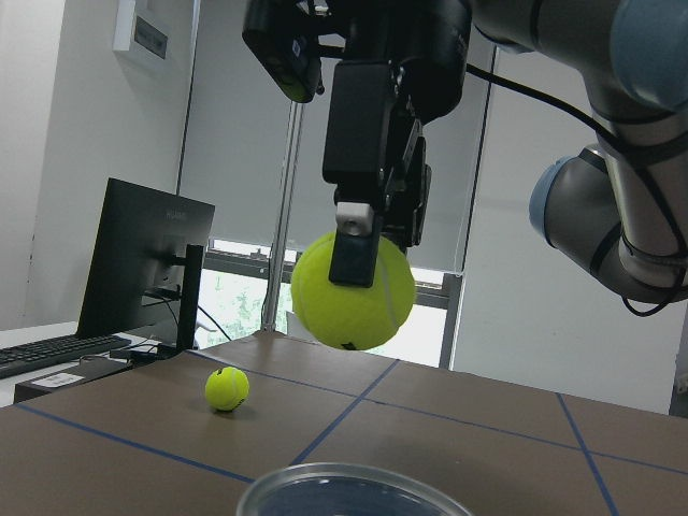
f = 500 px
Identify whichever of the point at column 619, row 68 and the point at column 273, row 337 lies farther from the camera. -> That's the point at column 273, row 337.
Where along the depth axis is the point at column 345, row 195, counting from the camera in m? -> Roughly 0.25 m.
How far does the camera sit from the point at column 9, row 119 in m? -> Roughly 2.07 m.
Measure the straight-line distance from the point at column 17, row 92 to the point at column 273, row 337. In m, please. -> Somewhere around 1.63 m.
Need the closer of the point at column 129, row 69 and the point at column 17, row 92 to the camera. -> That would be the point at column 17, row 92.
